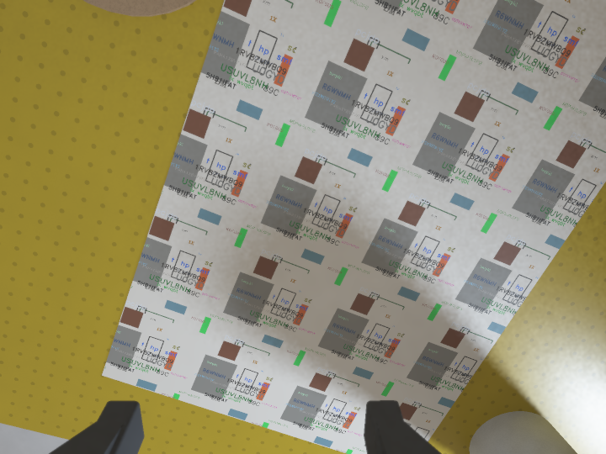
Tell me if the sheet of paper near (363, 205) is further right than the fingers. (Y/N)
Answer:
Y
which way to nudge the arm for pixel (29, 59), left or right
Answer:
left
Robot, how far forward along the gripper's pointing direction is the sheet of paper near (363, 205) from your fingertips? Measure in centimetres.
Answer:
12.2 centimetres
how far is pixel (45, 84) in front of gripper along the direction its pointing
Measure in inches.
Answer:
4.9 inches
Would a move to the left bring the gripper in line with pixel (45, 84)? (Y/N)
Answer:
Y
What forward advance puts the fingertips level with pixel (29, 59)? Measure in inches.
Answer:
4.9 inches
